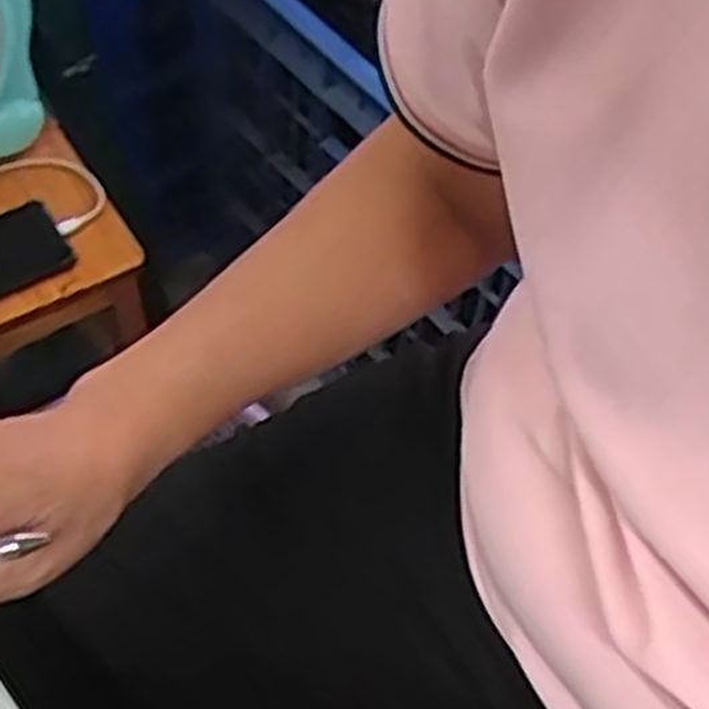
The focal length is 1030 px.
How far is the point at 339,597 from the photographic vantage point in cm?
49.9

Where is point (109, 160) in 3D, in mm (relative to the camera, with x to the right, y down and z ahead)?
(-257, -201, 1093)

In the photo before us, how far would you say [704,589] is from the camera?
0.977 feet

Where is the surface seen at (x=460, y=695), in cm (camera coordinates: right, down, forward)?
(5.4, 17.1, 50.4)

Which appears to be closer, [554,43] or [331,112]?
[554,43]

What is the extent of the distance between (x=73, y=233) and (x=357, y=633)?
1.604ft

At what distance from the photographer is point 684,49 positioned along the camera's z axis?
0.25 m

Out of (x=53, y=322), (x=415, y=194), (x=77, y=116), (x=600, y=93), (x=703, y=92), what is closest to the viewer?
(x=703, y=92)

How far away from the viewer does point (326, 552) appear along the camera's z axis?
1.633 feet

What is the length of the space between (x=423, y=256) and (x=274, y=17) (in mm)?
597

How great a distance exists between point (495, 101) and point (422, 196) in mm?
150

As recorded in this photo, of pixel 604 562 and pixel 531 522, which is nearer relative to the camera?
pixel 604 562

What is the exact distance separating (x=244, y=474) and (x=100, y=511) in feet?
0.41

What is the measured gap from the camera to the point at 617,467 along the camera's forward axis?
31.7 centimetres

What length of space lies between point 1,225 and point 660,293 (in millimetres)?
706

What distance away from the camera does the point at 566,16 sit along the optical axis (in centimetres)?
27.0

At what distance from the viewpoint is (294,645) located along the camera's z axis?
1.625ft

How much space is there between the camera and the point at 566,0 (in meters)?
0.27

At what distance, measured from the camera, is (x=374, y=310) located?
0.45 metres

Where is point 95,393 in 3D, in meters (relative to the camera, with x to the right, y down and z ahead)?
(-0.102, 0.015, 0.401)

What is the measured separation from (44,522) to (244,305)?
4.93 inches

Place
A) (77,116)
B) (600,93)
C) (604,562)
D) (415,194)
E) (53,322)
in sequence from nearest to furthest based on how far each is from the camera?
(600,93) < (604,562) < (415,194) < (53,322) < (77,116)

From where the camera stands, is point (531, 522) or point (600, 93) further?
point (531, 522)
